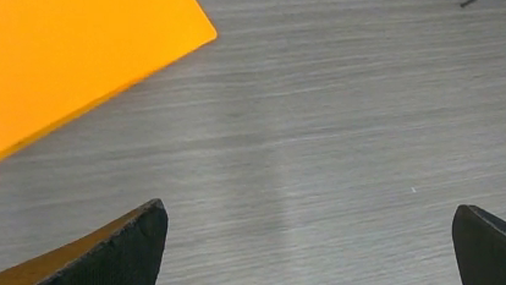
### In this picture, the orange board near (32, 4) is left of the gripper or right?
left

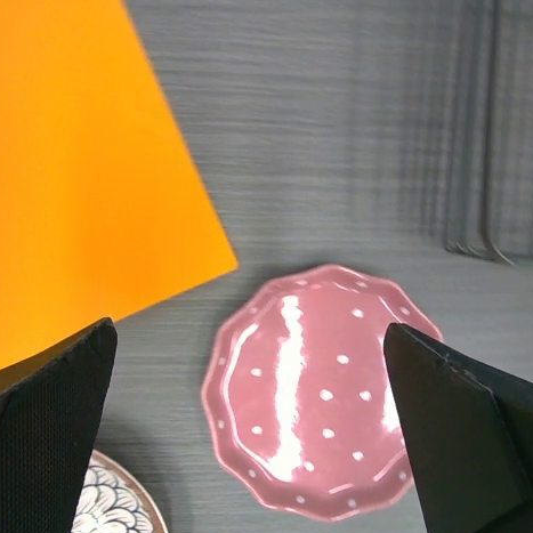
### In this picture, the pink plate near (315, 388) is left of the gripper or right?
right

